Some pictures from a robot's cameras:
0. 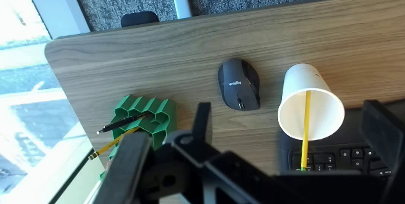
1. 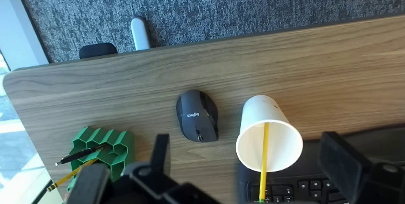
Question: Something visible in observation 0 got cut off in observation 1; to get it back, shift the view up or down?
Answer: down

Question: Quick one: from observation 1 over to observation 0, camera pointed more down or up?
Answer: down

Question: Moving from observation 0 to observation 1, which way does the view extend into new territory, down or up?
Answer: up

